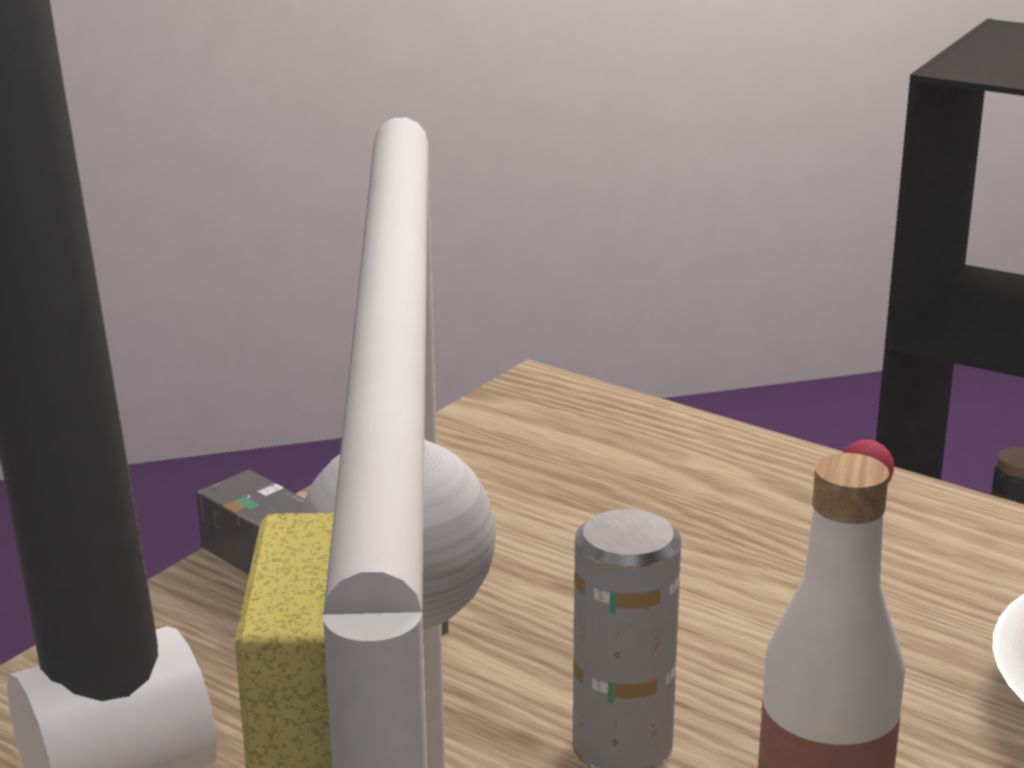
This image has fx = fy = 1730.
- the point at (181, 355) z distance from camera: 3.05 metres
- the bottle @ (836, 635) z distance from camera: 0.72 metres
- the can @ (625, 639) z distance from camera: 0.86 metres
- the point at (131, 186) z distance from camera: 2.90 metres
